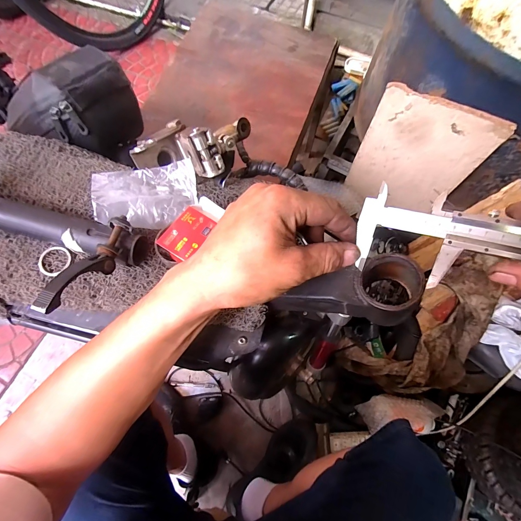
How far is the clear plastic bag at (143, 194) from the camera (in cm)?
32.7
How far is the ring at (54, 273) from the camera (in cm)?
32.3
